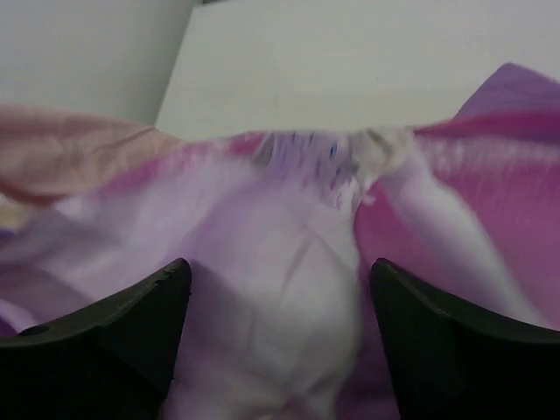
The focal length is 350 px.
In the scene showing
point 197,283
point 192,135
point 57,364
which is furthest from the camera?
point 192,135

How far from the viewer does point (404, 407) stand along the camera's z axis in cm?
10.9

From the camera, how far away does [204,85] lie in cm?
71.4

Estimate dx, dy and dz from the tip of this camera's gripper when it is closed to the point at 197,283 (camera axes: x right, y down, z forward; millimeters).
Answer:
(-40, 11, 19)

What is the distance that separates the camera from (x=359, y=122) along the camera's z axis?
479 mm

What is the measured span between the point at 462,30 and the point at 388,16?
0.112 metres

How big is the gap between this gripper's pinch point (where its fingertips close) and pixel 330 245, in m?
0.029

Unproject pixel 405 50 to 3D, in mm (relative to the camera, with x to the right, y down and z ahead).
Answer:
(164, -219, 461)

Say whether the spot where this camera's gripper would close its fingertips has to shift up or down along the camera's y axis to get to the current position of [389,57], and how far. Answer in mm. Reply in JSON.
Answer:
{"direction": "up", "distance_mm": 238}

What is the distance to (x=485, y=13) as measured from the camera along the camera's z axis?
0.408 m

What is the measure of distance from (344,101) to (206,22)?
17.77 inches

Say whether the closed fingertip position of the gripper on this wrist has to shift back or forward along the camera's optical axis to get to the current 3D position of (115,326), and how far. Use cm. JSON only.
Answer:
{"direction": "back", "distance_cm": 6.6}

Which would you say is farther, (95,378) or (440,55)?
(440,55)

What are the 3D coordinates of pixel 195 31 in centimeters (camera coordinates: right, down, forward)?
(-20.2, -41.2, 77.9)

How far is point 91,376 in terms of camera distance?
7.2 cm

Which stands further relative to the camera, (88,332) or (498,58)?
(498,58)

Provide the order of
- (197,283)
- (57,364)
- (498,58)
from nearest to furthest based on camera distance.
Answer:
(57,364), (197,283), (498,58)

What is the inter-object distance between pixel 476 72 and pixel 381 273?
379mm

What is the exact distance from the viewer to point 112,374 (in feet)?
0.264

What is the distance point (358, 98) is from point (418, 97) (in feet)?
0.281

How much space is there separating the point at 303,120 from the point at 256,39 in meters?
0.227

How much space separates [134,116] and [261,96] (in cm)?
38.2

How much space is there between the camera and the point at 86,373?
70mm

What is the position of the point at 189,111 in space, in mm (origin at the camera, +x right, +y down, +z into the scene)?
(-200, -213, 724)

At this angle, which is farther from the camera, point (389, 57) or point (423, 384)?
point (389, 57)

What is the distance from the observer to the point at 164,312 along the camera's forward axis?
0.377 ft

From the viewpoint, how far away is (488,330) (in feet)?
0.233
